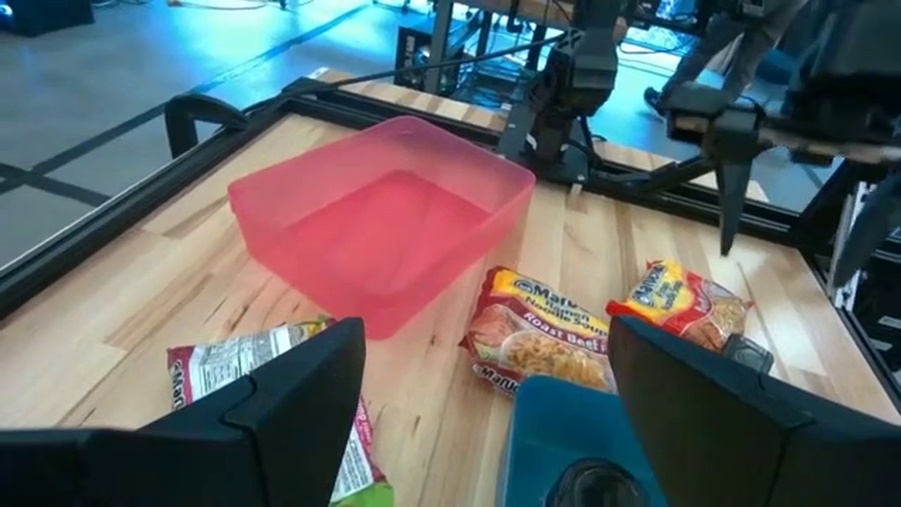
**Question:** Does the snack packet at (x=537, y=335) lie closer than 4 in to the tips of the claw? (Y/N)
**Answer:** N.

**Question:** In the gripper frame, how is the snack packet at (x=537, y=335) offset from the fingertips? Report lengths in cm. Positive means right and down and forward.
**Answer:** 5.1, 11.5, 20.3

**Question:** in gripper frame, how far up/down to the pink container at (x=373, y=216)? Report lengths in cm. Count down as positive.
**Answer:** 7.1

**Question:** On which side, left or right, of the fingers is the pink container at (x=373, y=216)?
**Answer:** left

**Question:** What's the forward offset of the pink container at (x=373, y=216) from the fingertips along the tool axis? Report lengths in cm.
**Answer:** 38.6

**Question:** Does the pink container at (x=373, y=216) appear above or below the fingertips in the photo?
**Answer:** Above.

